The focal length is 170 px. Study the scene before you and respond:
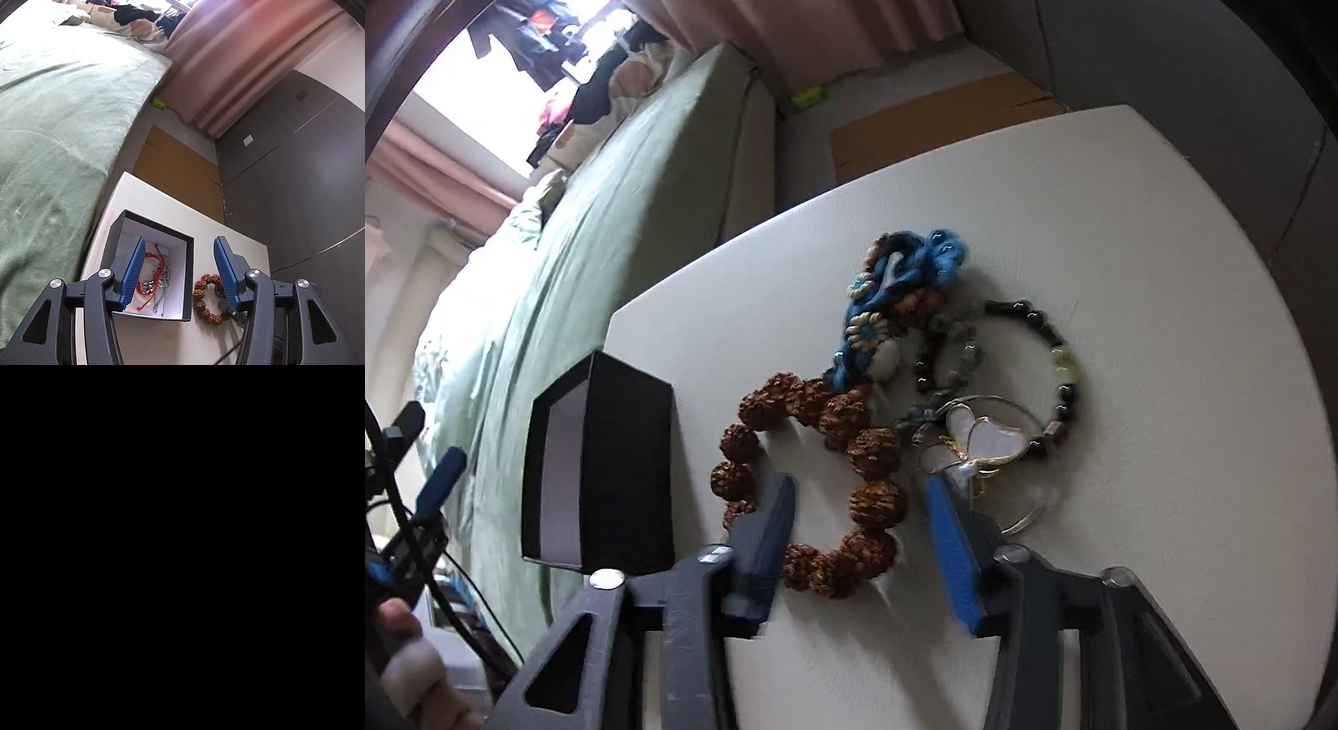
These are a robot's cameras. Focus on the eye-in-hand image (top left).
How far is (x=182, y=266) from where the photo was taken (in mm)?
205

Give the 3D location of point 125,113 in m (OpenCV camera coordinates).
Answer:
(-0.140, -0.174, 0.389)

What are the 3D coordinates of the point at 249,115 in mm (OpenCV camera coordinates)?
(601, -618, 1411)

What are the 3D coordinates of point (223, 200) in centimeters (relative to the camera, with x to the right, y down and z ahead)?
(29.3, 13.0, 120.3)

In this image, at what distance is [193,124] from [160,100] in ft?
1.344

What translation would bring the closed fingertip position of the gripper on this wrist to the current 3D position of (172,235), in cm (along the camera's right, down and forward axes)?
(-1.0, 2.3, 8.6)

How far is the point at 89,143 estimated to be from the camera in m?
0.271

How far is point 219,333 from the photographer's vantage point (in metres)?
0.206

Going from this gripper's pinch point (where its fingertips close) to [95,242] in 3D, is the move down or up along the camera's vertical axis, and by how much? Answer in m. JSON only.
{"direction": "down", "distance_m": 0.030}

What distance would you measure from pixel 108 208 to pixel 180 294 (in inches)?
6.04

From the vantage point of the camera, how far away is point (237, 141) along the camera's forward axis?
139.3 cm

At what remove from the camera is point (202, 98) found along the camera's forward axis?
4.371 feet

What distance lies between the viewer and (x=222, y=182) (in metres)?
1.319

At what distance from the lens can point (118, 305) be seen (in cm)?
5.8

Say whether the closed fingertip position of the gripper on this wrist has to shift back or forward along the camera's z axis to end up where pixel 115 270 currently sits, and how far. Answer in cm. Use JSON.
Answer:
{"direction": "back", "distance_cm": 5.2}

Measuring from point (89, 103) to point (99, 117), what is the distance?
5.4 cm

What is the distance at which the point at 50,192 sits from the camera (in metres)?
0.181

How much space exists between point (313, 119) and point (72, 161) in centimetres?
118.1

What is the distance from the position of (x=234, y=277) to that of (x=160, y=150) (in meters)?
1.076

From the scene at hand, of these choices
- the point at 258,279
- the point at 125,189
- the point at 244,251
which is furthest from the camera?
the point at 244,251

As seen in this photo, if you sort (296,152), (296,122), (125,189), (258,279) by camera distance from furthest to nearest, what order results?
(296,122)
(296,152)
(125,189)
(258,279)

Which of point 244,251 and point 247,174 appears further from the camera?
point 247,174

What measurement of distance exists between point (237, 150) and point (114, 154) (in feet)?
3.887

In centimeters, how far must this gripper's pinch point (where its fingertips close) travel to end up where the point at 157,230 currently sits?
8.6

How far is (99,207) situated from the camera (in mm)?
247

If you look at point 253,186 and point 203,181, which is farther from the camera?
point 203,181

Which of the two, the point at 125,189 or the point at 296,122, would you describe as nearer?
the point at 125,189
